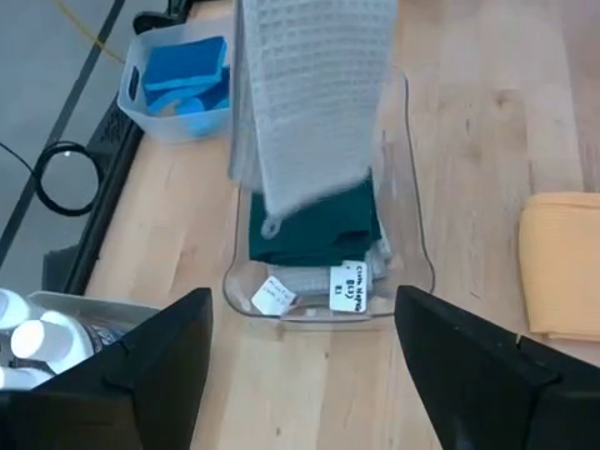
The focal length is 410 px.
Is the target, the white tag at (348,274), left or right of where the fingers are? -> right
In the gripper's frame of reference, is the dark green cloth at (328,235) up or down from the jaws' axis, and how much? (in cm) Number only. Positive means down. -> +8.3
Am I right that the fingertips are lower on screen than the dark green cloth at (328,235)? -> yes
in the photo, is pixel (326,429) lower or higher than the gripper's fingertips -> lower
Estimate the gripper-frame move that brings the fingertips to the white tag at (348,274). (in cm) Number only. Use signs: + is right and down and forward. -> (+7.2, +12.2, +26.2)
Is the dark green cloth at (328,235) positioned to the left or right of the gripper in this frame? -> right
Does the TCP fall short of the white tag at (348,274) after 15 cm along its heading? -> yes
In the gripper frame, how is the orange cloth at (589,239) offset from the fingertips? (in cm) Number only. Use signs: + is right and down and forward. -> (+28.3, +7.7, +24.1)
